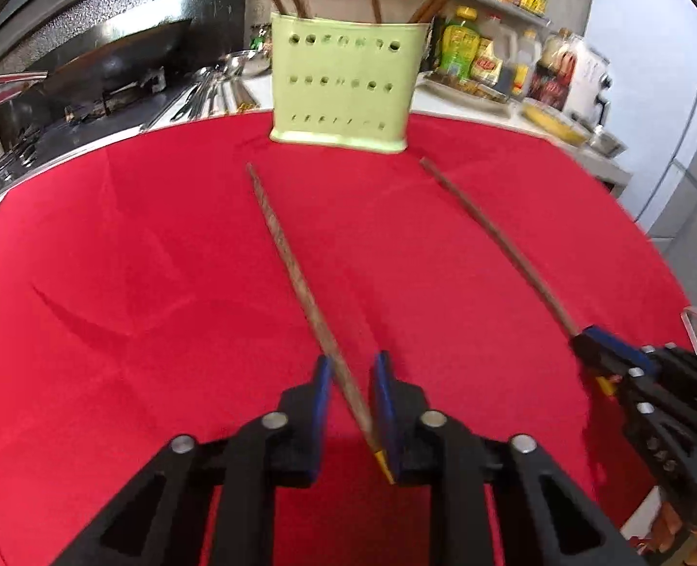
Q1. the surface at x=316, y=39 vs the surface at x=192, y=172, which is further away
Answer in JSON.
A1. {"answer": "surface at x=192, y=172"}

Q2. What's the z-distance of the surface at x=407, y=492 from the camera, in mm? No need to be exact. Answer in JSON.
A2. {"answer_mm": 98}

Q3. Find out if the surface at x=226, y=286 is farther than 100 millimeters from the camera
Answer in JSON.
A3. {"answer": true}

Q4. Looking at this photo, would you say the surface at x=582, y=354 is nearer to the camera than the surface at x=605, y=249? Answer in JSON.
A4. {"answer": true}

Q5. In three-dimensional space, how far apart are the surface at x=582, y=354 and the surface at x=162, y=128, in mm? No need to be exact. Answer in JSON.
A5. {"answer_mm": 486}

